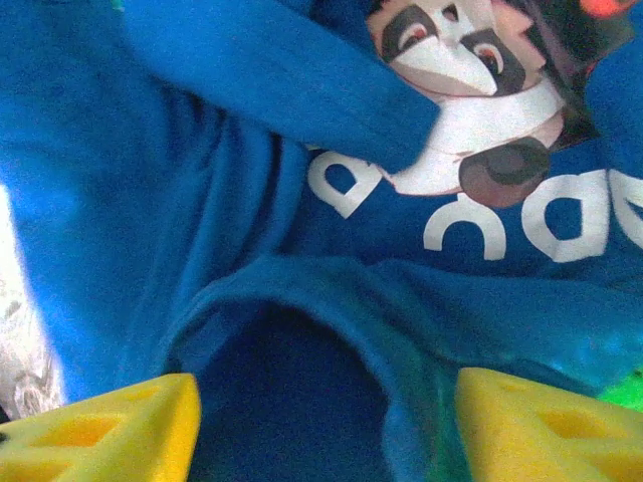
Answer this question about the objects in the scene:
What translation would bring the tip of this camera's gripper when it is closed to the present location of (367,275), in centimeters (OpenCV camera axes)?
(1.3, -2.4, 3.2)

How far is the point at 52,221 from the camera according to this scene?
0.407ft

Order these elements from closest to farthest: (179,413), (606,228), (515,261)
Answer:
(179,413)
(606,228)
(515,261)

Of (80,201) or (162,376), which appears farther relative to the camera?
(80,201)

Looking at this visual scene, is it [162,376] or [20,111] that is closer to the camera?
[162,376]

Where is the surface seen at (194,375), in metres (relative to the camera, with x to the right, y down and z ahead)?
(-0.030, 0.031, 0.092)

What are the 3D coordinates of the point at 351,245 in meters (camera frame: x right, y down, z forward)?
(0.011, 0.002, 0.158)

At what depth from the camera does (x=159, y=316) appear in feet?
0.372

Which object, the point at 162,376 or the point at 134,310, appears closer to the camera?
the point at 162,376

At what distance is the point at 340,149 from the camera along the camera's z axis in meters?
0.141

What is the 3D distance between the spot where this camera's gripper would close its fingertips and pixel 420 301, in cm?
5.2

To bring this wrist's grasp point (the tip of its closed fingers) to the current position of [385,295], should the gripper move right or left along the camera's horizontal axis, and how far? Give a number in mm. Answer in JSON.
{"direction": "right", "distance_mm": 19}

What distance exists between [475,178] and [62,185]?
137 mm

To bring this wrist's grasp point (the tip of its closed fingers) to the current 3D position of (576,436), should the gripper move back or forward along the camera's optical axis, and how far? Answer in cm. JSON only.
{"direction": "back", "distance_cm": 2.1}

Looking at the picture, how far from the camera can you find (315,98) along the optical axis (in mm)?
131

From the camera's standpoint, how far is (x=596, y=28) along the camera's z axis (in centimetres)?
8.6

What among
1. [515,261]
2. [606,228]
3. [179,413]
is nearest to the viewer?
[179,413]

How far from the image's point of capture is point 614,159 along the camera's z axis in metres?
0.096

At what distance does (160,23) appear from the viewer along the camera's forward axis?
138 millimetres

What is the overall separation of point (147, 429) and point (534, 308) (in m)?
0.102

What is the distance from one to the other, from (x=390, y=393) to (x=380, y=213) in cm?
8.6

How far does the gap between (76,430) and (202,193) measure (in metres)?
0.084

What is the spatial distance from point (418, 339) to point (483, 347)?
0.020 m

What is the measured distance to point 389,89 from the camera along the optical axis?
0.423 ft

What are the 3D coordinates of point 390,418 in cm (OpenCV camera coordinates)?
(1.3, 3.5, 7.8)

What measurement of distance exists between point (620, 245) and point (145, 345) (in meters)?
0.136

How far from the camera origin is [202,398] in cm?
9.2
